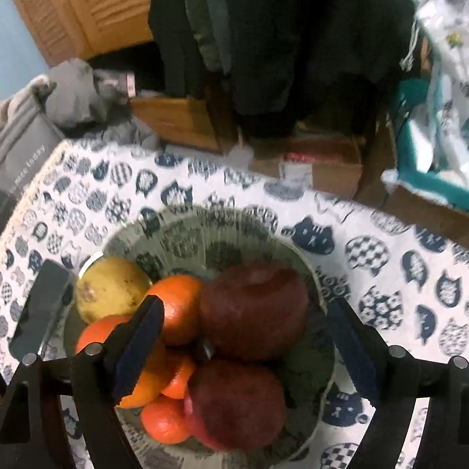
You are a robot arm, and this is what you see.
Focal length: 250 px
- Suppose a robot labels objects in order along a horizontal pass, and the dark red apple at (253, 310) gets an earlier label than the orange at (180, 292). Did it start at the left or right?
1) right
2) left
- 1
- In this photo, which edge of the orange at (180, 292) faces toward the dark red apple: left or right?
1) left
2) right
- 2
